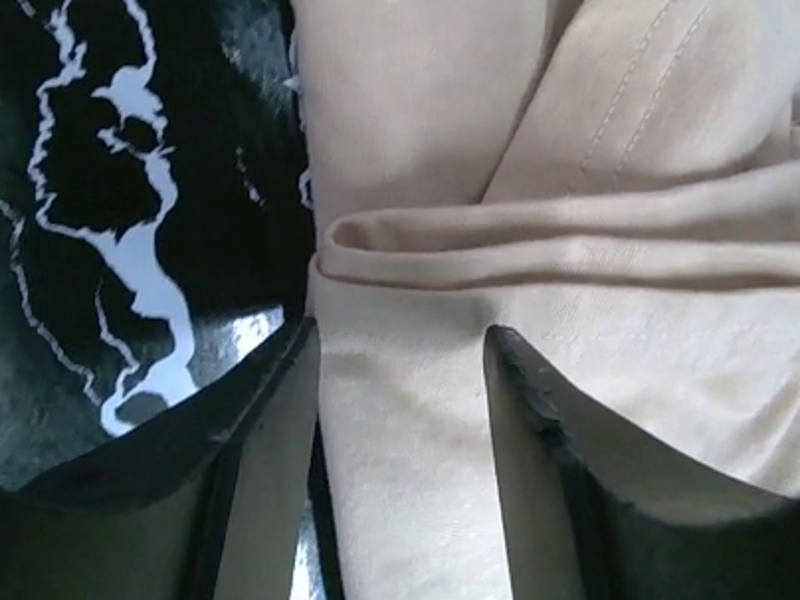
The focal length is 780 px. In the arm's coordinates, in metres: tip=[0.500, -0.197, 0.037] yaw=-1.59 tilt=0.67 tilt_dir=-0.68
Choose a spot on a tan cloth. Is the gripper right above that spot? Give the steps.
Tan cloth: pixel (660, 34)
Spot straight below the gripper: (387, 325)
Offset right in the image ~ 0.056 m
Offset up in the image ~ 0.056 m
Image right, in the arm's axes = (cos(yaw), sin(yaw)) = (cos(-1.59), sin(-1.59)) = (-0.019, -1.000)
Image up, in the arm's axes = (-sin(yaw), cos(yaw)) = (1.000, -0.019)
Move = offset right * image right + offset up * image up = 0.056 * (-0.019, -1.000) + 0.056 * (1.000, -0.019) = (0.055, -0.057) m
Goal = tip + move = (0.500, -0.197) + (0.055, -0.057) = (0.555, -0.254) m
Distance to move = sqrt(0.055**2 + (-0.057)**2) = 0.079 m
Lined up (within 0.02 m)? 0.079 >= 0.02, so no
